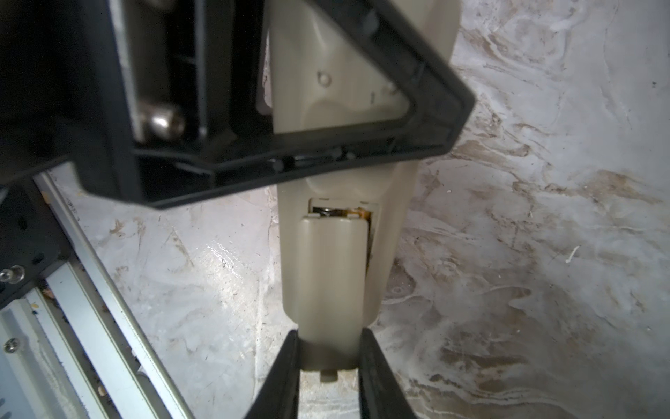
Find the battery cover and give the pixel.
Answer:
[332, 276]

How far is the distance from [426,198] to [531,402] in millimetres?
162

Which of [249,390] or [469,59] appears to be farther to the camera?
[469,59]

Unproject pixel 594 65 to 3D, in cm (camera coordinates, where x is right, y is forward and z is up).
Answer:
(25.5, 22.7, 12.7)

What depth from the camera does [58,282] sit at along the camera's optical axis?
0.197 m

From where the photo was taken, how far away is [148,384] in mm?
185

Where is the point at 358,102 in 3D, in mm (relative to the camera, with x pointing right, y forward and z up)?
(8, 64, 26)

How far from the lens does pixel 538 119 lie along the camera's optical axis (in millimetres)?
217

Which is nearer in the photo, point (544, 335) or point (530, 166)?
point (544, 335)

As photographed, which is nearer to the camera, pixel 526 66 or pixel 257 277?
pixel 257 277

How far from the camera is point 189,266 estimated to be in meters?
0.198

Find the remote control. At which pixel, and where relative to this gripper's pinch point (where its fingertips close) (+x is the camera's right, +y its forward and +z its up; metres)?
(333, 108), offset (0.002, -0.030, 0.076)

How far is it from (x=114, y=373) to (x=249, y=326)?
0.359ft

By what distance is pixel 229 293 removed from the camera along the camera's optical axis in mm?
193

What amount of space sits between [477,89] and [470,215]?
114mm

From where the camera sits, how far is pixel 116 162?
0.173ft

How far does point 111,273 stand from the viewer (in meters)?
0.198

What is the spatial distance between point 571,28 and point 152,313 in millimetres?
459

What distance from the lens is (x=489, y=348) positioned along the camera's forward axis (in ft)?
0.604
